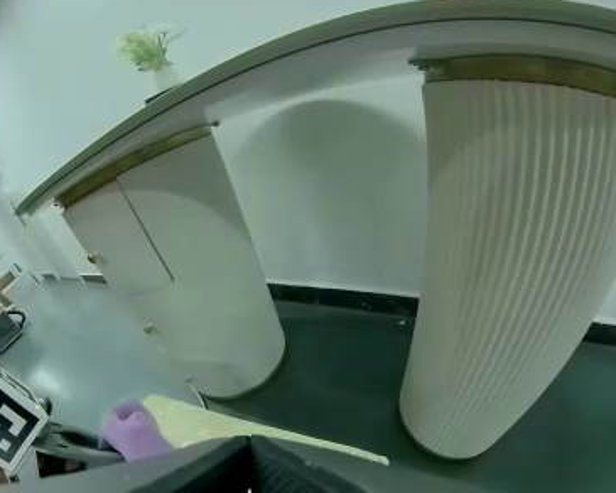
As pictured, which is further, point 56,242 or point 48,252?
point 48,252

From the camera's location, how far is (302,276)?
39.23 inches

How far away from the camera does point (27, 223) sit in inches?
73.54

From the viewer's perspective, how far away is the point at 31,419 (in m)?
0.101

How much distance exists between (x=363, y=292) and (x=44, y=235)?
118.75 inches

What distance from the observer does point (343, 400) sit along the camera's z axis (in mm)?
659

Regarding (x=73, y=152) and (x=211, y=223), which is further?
(x=73, y=152)

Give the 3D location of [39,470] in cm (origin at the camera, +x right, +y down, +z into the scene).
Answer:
(-22.9, 18.0, 8.6)

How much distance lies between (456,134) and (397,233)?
0.552m

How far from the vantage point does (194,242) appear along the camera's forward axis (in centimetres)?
49.1

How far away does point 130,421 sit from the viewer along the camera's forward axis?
0.642ft

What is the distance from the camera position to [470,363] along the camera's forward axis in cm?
33.8

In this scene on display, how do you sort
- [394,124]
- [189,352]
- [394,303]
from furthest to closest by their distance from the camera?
1. [394,303]
2. [394,124]
3. [189,352]

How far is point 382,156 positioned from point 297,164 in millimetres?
242

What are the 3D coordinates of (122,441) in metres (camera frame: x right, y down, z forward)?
(-0.194, 0.199, 0.171)

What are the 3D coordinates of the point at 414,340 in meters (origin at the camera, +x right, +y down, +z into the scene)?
(0.223, 0.179, 0.493)

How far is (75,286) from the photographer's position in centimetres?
199.2

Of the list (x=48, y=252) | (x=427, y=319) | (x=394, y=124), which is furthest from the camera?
(x=48, y=252)

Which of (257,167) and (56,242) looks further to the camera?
(56,242)

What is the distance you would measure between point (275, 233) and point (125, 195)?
594 mm

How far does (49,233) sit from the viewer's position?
5.767 feet

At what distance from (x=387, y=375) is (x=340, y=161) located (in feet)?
2.104

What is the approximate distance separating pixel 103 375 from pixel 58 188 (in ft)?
3.802
